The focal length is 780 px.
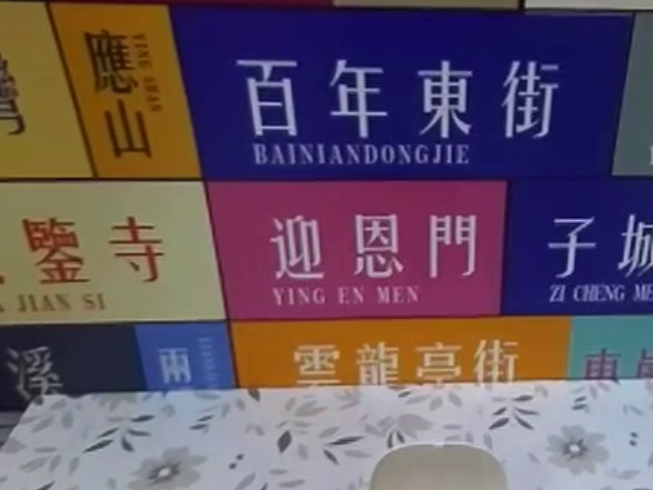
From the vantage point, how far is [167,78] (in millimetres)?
778

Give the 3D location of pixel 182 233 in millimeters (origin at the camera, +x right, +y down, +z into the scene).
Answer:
(-144, -9, 857)

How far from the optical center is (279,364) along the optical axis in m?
0.919

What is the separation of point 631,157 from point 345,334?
371mm

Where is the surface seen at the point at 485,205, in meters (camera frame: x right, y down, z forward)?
(0.166, -0.043, 0.808)

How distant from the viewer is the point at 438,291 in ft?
2.820

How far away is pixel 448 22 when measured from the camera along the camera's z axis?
28.49 inches

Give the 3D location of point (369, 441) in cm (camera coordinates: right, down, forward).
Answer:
(4.5, 21.1, 82.9)

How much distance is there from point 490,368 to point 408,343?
4.05 inches

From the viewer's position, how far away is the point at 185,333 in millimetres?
916

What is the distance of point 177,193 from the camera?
0.838 metres

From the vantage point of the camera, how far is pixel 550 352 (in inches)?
34.70

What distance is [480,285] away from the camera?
85.1 centimetres

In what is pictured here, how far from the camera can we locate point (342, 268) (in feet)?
2.824
